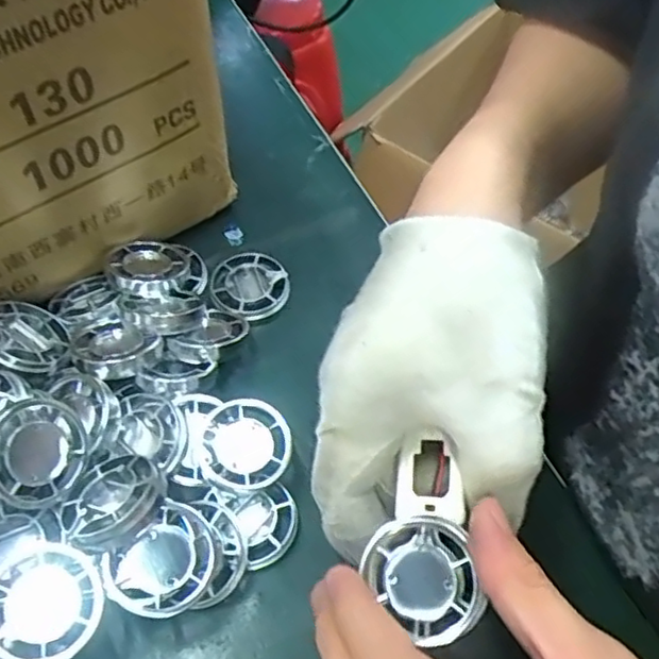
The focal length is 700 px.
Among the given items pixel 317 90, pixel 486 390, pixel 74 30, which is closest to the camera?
pixel 486 390

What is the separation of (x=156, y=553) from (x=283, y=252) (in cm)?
17.2

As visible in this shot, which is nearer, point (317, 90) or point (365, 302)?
point (365, 302)

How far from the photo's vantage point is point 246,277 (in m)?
0.355

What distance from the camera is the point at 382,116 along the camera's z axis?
970mm

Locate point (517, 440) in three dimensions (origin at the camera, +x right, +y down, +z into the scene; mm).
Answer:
(61, 36, 230)

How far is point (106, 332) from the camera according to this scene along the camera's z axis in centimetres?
31.8

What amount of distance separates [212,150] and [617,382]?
213 millimetres

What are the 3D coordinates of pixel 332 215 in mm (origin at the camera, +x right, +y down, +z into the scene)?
(1, -64, 394)

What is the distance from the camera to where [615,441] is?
0.281 metres

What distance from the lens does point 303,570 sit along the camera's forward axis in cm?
28.0

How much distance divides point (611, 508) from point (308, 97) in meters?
1.014

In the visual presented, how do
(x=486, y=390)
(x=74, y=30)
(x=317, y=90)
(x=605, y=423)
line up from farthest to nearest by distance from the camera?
(x=317, y=90), (x=605, y=423), (x=74, y=30), (x=486, y=390)

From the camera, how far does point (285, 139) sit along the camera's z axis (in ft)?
1.422

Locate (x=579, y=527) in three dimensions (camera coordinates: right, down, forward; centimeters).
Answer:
(10.3, 8.2, 29.1)

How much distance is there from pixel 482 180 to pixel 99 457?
18.3 cm

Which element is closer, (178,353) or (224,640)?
(224,640)

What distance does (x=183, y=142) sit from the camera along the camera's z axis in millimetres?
326

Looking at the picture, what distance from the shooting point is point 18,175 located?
0.280 metres

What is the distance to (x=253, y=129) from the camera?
0.431 metres

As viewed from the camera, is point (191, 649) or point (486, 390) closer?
point (486, 390)

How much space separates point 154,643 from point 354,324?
0.140 meters

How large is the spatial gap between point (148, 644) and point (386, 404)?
12.9 cm
